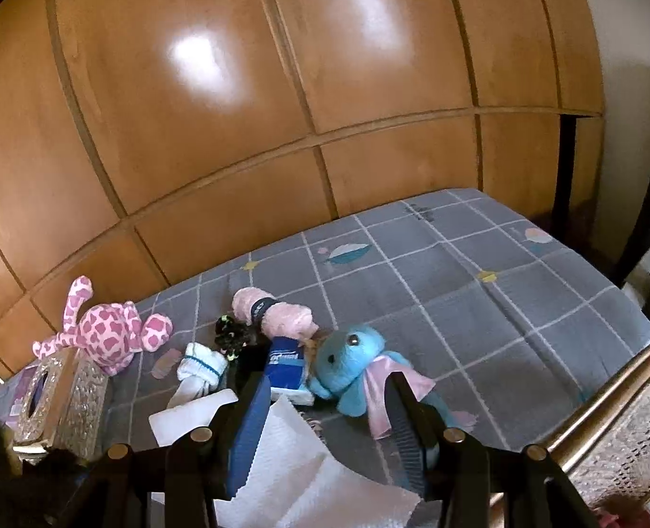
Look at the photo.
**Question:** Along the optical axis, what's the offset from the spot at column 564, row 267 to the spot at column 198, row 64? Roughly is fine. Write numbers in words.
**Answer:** six centimetres

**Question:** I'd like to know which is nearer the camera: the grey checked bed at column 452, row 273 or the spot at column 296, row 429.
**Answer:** the spot at column 296, row 429

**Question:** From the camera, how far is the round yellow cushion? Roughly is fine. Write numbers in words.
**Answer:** can't see any round yellow cushion

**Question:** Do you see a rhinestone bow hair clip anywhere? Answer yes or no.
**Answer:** no

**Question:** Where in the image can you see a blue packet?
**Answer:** column 286, row 363

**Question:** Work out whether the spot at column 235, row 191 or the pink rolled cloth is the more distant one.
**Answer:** the spot at column 235, row 191

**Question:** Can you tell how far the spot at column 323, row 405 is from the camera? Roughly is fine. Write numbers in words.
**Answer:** twenty-six centimetres

